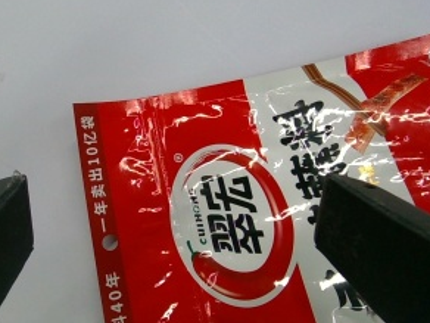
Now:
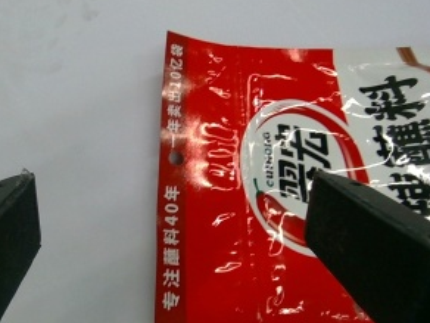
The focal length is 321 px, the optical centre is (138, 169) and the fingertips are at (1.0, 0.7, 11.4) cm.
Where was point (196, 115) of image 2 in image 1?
[120, 188]
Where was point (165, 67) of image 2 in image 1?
[80, 144]
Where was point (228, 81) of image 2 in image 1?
[145, 141]
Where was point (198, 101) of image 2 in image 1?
[119, 171]
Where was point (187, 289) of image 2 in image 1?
out of view
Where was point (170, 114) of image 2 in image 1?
[94, 196]
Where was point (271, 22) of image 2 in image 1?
[181, 52]
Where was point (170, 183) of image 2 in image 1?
[108, 271]
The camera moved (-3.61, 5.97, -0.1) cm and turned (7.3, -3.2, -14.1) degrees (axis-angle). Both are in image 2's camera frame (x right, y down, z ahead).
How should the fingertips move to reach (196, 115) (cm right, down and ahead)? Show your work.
In image 1: (120, 188)
Lens distortion: small
Corrected for the turn = (120, 188) rotated by (-7.3, 3.2, 14.1) degrees = (128, 226)
Parallax in y = 226 − 115 = 111 px
Pixels from centre = 226 − 169 = 57 px
Depth = (focal length × move down − pixels from centre × move ahead) / parallax = (321 × 5.97 − 57 × (-0.1)) / 111 = (1916.37 − (-5.7)) / 111 = 1922.07 / 111 = 17.3 cm
Right of the camera = (x − centre x) × depth / focal length = (196 − 138) × 17.3 / 321 = 3.1 cm
Down from the camera = (y − centre y) × depth / focal length = (115 − 169) × 17.3 / 321 = -2.9 cm
Offset = (right, down, depth) − fingertips = (3.1, -2.9, 17.3) − (1.0, 0.7, 11.4) = (2.1, -3.6, 5.9) cm
Between the fingers? no
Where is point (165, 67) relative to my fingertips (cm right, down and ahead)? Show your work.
In image 1: (80, 144)
Lens distortion: small
Corrected for the turn = (80, 144) rotated by (-7.3, 3.2, 14.1) degrees = (101, 174)
Parallax in y = 174 − 67 = 107 px
Pixels from centre = 174 − 169 = 5 px
Depth = (focal length × move down − pixels from centre × move ahead) / parallax = (321 × 5.97 − 5 × (-0.1)) / 107 = (1916.37 − (-0.5)) / 107 = 1916.87 / 107 = 17.9 cm
Right of the camera = (x − centre x) × depth / focal length = (165 − 138) × 17.9 / 321 = 1.5 cm
Down from the camera = (y − centre y) × depth / focal length = (67 − 169) × 17.9 / 321 = -5.7 cm
Offset = (right, down, depth) − fingertips = (1.5, -5.7, 17.9) − (1.0, 0.7, 11.4) = (0.5, -6.4, 6.5) cm
Between the fingers? no
